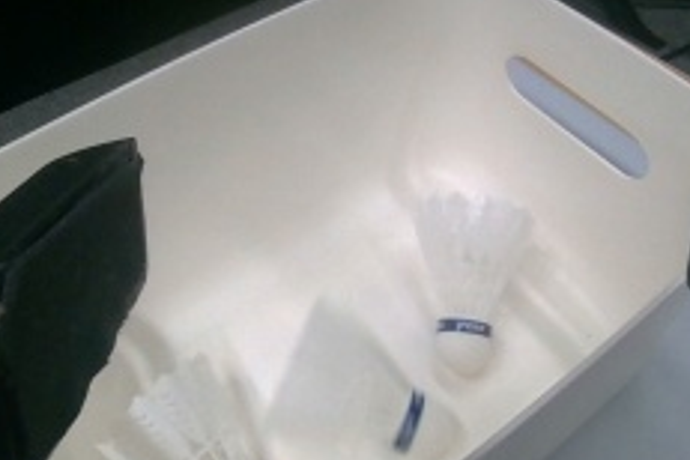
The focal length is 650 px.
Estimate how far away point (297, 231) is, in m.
0.368
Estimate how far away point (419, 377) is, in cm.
31.4
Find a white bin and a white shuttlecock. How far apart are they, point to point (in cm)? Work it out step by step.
White bin: pixel (350, 109), depth ≈ 34.2 cm
White shuttlecock: pixel (473, 231), depth ≈ 36.3 cm
Gap in the image plane ≈ 9.6 cm
Depth gap = 36.3 − 34.2 = 2.1 cm
Straight-line distance = √(gap in the image plane² + depth gap²) = √(9.6² + 2.1²) = 9.8 cm
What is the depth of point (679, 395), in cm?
30.2
